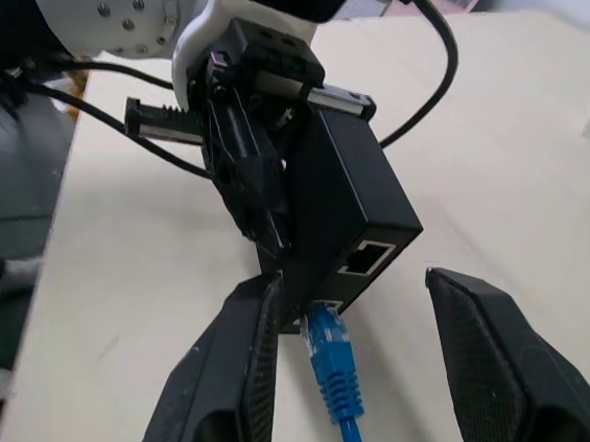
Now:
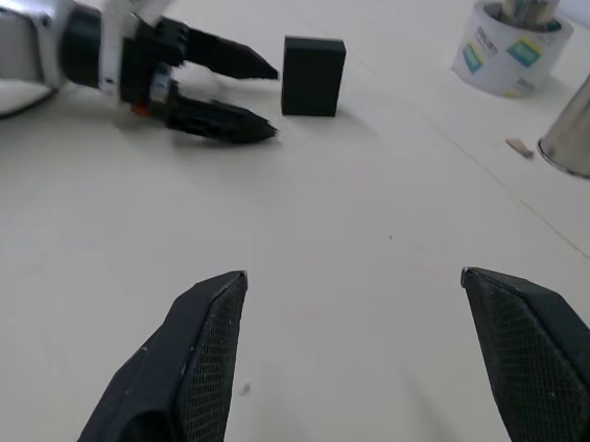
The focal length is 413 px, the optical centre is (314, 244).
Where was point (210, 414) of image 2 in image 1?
on the gripper
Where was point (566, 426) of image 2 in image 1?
on the gripper
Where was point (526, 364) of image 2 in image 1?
on the gripper
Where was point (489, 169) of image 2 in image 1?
out of view
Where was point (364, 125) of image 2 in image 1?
[499, 192]
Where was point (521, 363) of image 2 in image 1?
on the gripper
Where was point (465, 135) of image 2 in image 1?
out of view
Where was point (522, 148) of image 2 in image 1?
out of view
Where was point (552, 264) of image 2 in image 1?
out of view
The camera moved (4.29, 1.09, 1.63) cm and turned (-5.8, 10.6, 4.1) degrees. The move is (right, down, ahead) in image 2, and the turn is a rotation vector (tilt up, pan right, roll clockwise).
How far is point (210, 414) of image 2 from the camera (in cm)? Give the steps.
Same point in image 1: it moves with the camera, so can't triangulate
Depth by eye ≈ 7.2 cm
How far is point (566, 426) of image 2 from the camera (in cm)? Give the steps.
Same point in image 1: it moves with the camera, so can't triangulate
Depth by eye ≈ 6.3 cm
